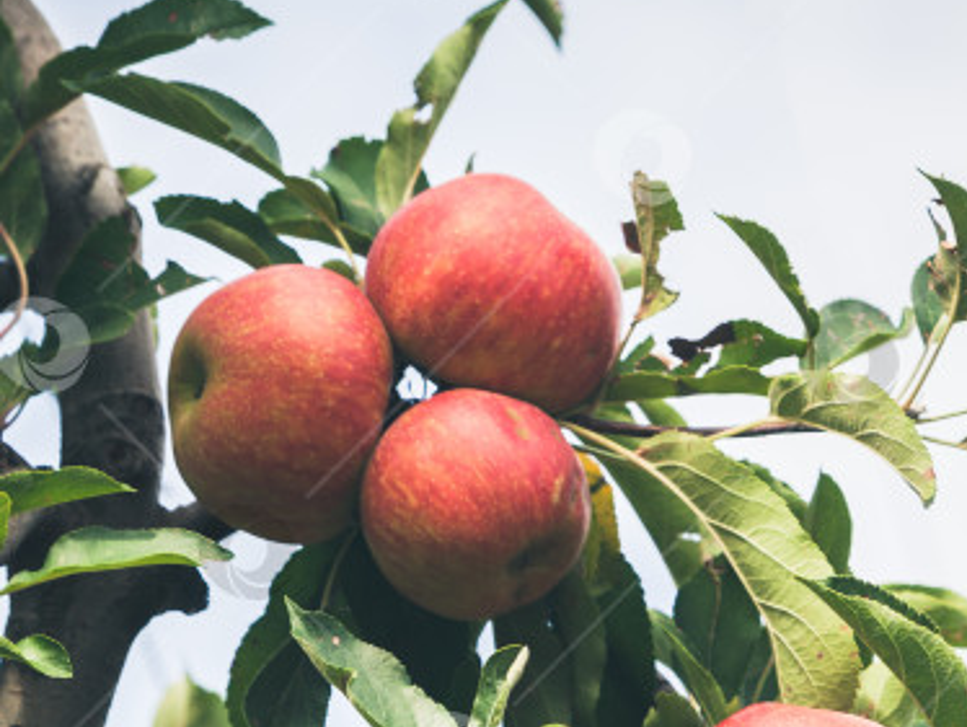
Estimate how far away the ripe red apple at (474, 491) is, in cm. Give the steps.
Edge pixels: (477, 390), (479, 623)
True span ≈ 6.4 cm
Span in the image = √((479 - 477)² + (623 - 390)²) = 233 px
Focal length ≈ 5390 px
Distance = focal length × true span / span in the image = 5390 × 6.4 / 233 = 148.1 cm
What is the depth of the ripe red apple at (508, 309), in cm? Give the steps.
Edge pixels: (365, 291), (621, 291)
True span ≈ 7.1 cm
Span in the image = 621 - 365 = 256 px
Distance = focal length × true span / span in the image = 5390 × 7.1 / 256 = 149.5 cm
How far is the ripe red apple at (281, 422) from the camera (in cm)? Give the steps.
Edge pixels: (282, 264), (282, 544)
True span ≈ 7.7 cm
Span in the image = 544 - 264 = 280 px
Distance = focal length × true span / span in the image = 5390 × 7.7 / 280 = 148.2 cm
